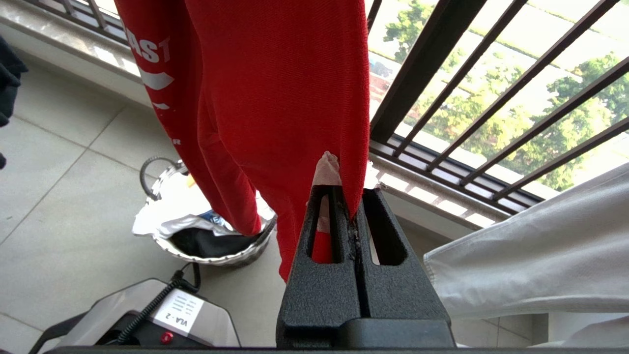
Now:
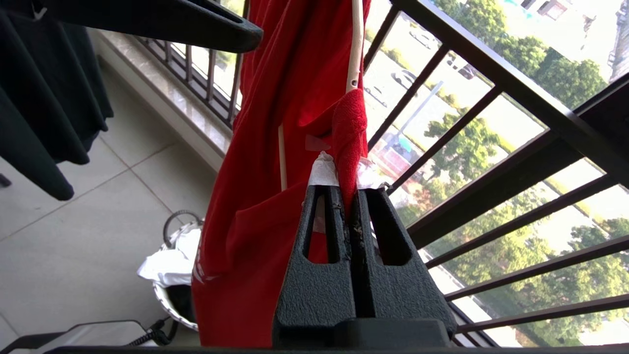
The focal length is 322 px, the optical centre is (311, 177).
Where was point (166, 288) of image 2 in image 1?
[169, 238]
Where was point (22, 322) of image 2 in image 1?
[48, 322]
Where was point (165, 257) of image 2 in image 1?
[155, 210]
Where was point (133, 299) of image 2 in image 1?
[146, 266]
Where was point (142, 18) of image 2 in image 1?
moved
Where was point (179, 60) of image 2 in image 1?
[82, 8]
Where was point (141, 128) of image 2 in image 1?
[81, 103]
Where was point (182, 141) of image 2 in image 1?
[130, 103]
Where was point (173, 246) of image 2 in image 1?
[158, 197]
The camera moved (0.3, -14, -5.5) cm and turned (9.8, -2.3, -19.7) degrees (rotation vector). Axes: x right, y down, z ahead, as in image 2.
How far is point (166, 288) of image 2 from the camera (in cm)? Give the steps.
Same point in image 1: (169, 238)
Lens distortion: small
Corrected for the turn = (169, 238) rotated by (-9.8, 2.3, 19.7) degrees = (158, 243)
Parallax in y = 243 - 288 = -45 px
Pixels from centre = 243 - 177 = 66 px
Depth = (focal length * move down - pixels from centre * move ahead) / parallax = (322 * (-14) - 66 * (-5.5)) / (-45) = (-4508 - (-363)) / (-45) = -4145 / (-45) = 92.1 cm
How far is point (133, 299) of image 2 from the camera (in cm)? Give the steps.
Same point in image 1: (146, 266)
Lens distortion: small
Corrected for the turn = (146, 266) rotated by (-9.8, 2.3, 19.7) degrees = (124, 263)
Parallax in y = 263 - 299 = -36 px
Pixels from centre = 263 - 177 = 86 px
Depth = (focal length * move down - pixels from centre * move ahead) / parallax = (322 * (-14) - 86 * (-5.5)) / (-36) = (-4508 - (-473)) / (-36) = -4035 / (-36) = 112.1 cm
